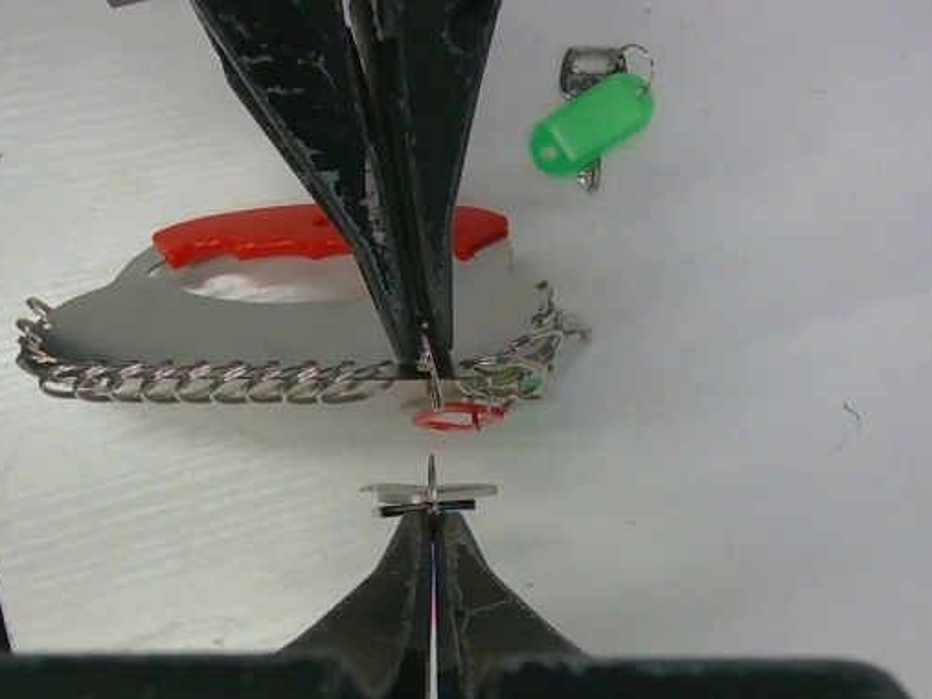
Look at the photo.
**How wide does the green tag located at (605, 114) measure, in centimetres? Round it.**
It measures about 2 centimetres.

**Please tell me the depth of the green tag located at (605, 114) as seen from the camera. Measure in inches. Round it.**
About 10 inches.

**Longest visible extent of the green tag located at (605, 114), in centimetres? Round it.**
5 centimetres.

